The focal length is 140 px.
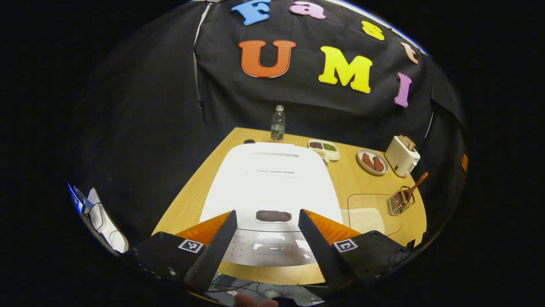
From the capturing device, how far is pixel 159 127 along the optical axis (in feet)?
1.655

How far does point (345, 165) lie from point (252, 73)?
2.277ft

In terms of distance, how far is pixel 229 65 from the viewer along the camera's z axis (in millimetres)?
568

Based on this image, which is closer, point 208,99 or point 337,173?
point 337,173

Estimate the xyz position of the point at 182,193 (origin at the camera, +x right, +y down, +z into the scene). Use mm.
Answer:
(-296, 141, 363)

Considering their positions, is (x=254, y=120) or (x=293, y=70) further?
(x=254, y=120)

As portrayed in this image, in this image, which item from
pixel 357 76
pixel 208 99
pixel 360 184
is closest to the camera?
pixel 360 184

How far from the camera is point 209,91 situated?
2.203 ft

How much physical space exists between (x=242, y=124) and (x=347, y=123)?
64.5 centimetres

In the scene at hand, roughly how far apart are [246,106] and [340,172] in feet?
2.008

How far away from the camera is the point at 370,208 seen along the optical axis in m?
0.322

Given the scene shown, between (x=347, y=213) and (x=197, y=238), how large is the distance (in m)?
0.391

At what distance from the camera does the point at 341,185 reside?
1.391ft

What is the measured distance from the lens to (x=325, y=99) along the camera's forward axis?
0.648m

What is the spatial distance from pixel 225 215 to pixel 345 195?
1.302 feet

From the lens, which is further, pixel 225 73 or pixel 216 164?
pixel 225 73

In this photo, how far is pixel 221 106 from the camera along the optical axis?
0.735 m

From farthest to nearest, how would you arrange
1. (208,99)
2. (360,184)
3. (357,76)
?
1. (208,99)
2. (357,76)
3. (360,184)

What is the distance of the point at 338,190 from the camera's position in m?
0.405

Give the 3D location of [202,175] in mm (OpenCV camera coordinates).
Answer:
(-245, 80, 437)

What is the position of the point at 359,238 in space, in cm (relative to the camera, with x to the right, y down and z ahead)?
(6.3, 6.7, 6.4)

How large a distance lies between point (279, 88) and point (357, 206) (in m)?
0.701

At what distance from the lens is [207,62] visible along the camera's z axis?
1.759 feet
